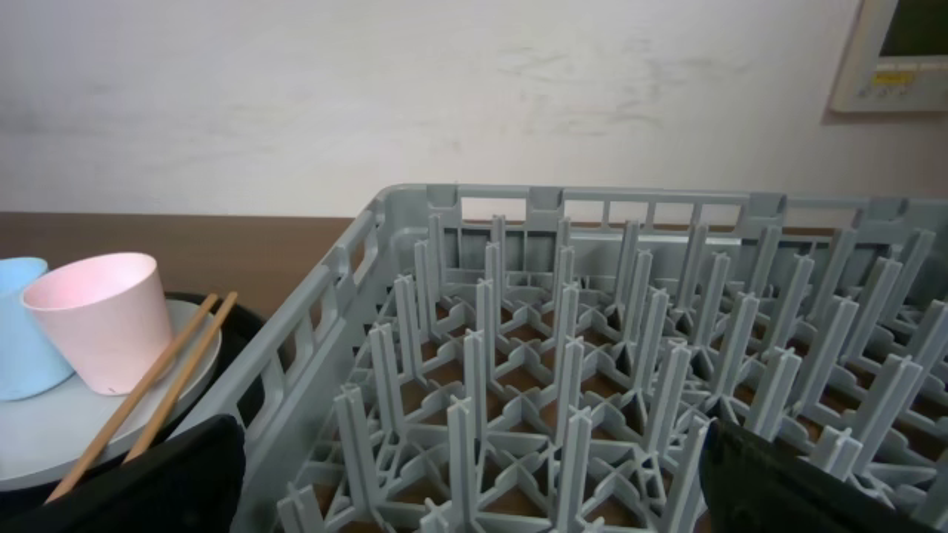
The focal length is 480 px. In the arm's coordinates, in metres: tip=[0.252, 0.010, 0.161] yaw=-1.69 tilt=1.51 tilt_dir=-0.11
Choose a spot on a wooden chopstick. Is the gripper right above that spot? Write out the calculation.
Wooden chopstick: at (169, 354)
Going straight down, the gripper lands: below the picture
Gap right in the picture ≈ -0.223 m
Gap up in the picture ≈ 0.203 m
Picture right, in the arm's axes = (cos(yaw), sin(yaw)) = (cos(-1.69), sin(-1.69)) = (-0.119, -0.993)
Picture up, in the arm's axes = (-sin(yaw), cos(yaw)) = (0.993, -0.119)
Move = gap right · picture right + gap up · picture up = -0.223 · (-0.119, -0.993) + 0.203 · (0.993, -0.119) = (0.228, 0.197) m
New position = tip + move = (0.252, 0.010) + (0.228, 0.197) = (0.480, 0.207) m
Length of the move = √(0.228² + 0.197²) = 0.301 m
Lined up (within 0.02 m)? 0.301 ≥ 0.02, so no
